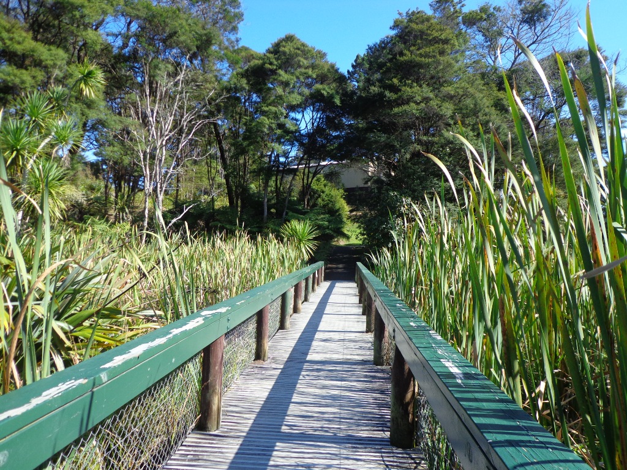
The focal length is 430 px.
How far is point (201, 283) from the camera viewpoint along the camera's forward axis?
3252mm

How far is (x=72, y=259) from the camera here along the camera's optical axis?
97 centimetres

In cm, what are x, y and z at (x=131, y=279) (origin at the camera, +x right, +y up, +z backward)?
(-112, -28, -262)

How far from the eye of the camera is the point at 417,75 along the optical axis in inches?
586

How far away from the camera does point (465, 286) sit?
1.42m

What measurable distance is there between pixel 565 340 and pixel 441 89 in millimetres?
15348

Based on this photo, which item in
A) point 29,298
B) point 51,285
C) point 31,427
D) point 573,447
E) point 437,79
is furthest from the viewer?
point 437,79

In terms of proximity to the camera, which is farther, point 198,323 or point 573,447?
point 198,323

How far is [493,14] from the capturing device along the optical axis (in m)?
19.1

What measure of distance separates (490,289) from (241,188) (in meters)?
18.1

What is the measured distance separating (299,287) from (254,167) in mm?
14406

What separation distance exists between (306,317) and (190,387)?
3.10 m

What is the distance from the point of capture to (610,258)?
0.65 meters

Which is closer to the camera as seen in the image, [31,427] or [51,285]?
[31,427]

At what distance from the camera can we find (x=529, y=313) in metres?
1.07

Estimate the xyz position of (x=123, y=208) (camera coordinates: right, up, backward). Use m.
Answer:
(-6.23, 0.87, -13.95)

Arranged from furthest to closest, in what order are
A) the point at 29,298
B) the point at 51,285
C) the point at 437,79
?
the point at 437,79 > the point at 51,285 > the point at 29,298

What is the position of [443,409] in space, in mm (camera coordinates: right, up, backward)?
(291, -390, -954)

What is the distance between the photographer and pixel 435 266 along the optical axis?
1.84 metres

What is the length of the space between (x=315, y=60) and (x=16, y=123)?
45.2ft

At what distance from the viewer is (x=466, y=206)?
141 centimetres

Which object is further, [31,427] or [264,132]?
[264,132]

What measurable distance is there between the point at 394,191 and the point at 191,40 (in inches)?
345
